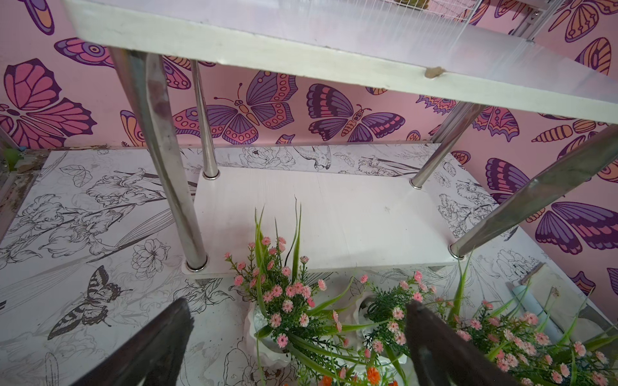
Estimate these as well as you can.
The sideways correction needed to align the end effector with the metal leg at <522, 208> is 32.4 cm right.
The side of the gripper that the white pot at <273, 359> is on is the left.
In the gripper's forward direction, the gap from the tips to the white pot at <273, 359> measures 7.3 cm.
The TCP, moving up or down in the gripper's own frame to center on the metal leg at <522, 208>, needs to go 7.7 cm down.
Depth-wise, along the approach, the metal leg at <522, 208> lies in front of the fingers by 20.5 cm.
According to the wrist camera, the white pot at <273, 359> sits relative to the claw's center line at 18.2 cm down.
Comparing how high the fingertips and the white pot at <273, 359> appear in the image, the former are higher.
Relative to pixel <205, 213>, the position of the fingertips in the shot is lower.
